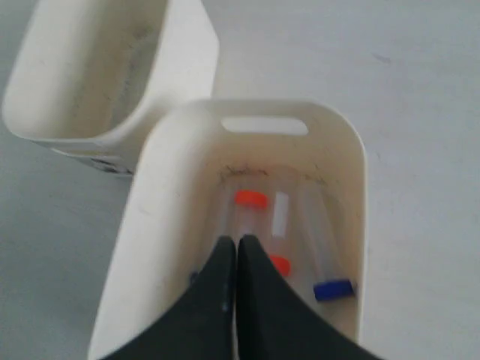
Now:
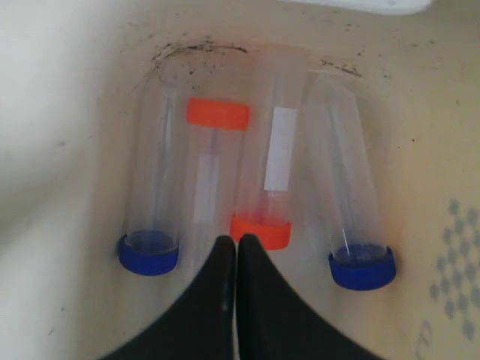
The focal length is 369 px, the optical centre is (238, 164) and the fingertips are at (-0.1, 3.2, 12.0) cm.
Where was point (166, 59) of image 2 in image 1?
[227, 177]
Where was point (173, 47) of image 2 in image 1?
[230, 169]
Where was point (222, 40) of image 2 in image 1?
[253, 166]
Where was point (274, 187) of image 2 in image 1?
[277, 234]
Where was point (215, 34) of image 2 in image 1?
[249, 161]
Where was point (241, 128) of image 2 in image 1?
[262, 206]
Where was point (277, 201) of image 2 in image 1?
[280, 243]
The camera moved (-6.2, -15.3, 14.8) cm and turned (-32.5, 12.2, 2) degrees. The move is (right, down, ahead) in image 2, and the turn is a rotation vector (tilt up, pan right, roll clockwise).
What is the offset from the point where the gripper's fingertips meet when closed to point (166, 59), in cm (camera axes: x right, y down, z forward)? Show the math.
Same point in image 1: (227, 177)
Lens distortion: small
Without the rotation = (227, 177) rotated by (32.5, -12.2, -2) degrees = (132, -56)
Disparity in y = -56 - 59 = -115 px
Pixels from centre = -56 - 164 = -220 px
Depth = (focal length × move down - pixels from centre × move ahead) / disparity = (369 × (-15.3) - (-220) × 14.8) / (-115) = (-5645.7 - (-3256)) / (-115) = -2389.7 / (-115) = 20.8 cm
Right of the camera = (x - centre x) × depth / focal length = (166 - 238) × 20.8 / 369 = -4.1 cm
Down from the camera = (y - centre y) × depth / focal length = (59 - 164) × 20.8 / 369 = -5.9 cm
Offset = (right, down, depth) - fingertips = (-4.1, -5.9, 20.8) - (-0.1, 3.2, 12.0) = (-4.0, -9.1, 8.8) cm
Between the fingers? no
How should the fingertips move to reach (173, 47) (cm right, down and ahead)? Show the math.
Same point in image 1: (230, 169)
Lens distortion: small
Without the rotation = (230, 169) rotated by (32.5, -12.2, -2) degrees = (135, -67)
Disparity in y = -67 - 47 = -114 px
Pixels from centre = -67 - 164 = -231 px
Depth = (focal length × move down - pixels from centre × move ahead) / disparity = (369 × (-15.3) - (-231) × 14.8) / (-114) = (-5645.7 - (-3418.8)) / (-114) = -2226.9 / (-114) = 19.5 cm
Right of the camera = (x - centre x) × depth / focal length = (173 - 238) × 19.5 / 369 = -3.4 cm
Down from the camera = (y - centre y) × depth / focal length = (47 - 164) × 19.5 / 369 = -6.2 cm
Offset = (right, down, depth) - fingertips = (-3.4, -6.2, 19.5) - (-0.1, 3.2, 12.0) = (-3.3, -9.4, 7.5) cm
Between the fingers? no
